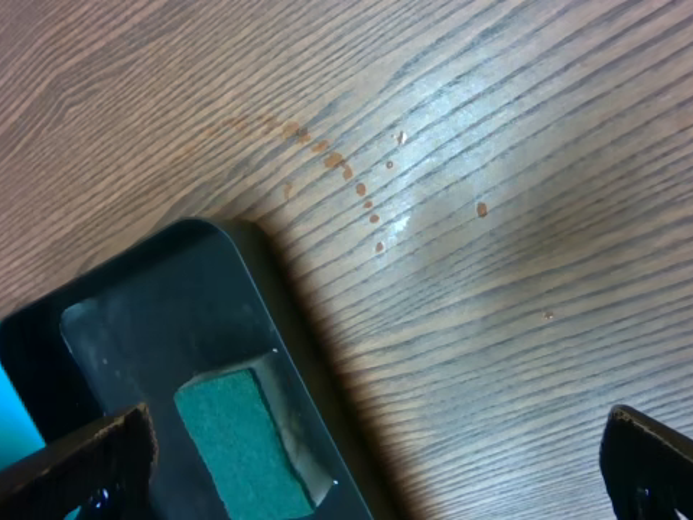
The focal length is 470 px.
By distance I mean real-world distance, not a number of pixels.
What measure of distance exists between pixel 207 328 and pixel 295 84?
0.502ft

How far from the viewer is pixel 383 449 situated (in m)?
0.28

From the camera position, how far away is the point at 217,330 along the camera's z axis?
0.952 ft

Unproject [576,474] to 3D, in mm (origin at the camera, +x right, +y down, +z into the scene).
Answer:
(123, 115, 241)

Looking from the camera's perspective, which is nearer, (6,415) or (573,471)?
(573,471)

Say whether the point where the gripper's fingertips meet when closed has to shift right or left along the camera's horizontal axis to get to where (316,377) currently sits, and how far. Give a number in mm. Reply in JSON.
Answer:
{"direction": "left", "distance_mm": 21}

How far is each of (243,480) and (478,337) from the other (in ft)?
0.51

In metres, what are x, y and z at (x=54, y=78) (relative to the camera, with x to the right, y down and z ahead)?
(-0.176, -0.109, 0.291)

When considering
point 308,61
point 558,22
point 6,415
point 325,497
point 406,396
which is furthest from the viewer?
point 6,415

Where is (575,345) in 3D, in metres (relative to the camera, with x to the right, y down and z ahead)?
(0.115, 0.043, 0.228)

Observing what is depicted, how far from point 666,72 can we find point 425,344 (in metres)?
0.17

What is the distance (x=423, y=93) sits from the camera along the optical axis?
8.89 inches

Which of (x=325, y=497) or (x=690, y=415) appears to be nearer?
(x=690, y=415)

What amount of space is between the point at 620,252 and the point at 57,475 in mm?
225

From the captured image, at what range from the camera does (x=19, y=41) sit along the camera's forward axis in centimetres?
29.3

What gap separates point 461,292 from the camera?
0.789 feet

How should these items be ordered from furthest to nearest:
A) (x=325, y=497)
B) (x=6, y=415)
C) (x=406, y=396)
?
(x=6, y=415), (x=325, y=497), (x=406, y=396)

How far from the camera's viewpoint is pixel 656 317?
0.21 meters

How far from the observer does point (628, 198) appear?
8.13 inches

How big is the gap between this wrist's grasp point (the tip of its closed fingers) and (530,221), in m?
0.16

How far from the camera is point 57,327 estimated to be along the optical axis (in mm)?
327

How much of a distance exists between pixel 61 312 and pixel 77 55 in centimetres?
16.3

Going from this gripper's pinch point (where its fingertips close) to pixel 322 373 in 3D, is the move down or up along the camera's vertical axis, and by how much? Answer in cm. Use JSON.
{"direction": "down", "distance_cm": 2.9}

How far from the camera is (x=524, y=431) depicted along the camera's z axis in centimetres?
24.5

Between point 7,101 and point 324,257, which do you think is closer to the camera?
point 324,257

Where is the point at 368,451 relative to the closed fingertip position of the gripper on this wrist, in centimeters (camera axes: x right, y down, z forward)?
(0.8, 7.9, 18.2)

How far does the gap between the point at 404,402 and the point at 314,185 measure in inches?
5.16
